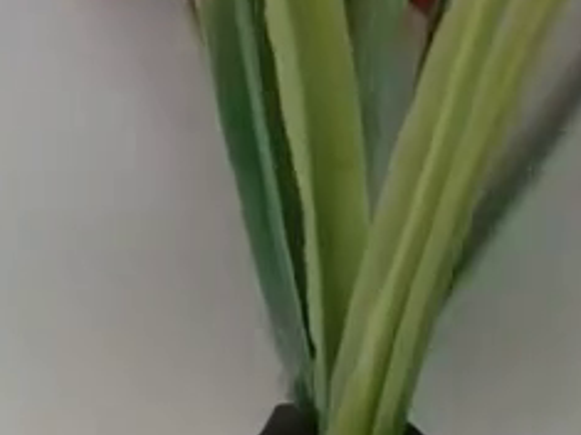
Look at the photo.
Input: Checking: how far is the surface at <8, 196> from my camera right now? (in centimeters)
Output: 13 centimetres
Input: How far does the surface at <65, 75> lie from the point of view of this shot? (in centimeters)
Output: 12 centimetres
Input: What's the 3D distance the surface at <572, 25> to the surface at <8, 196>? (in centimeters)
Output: 9 centimetres
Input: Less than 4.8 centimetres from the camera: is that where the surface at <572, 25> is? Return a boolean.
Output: False
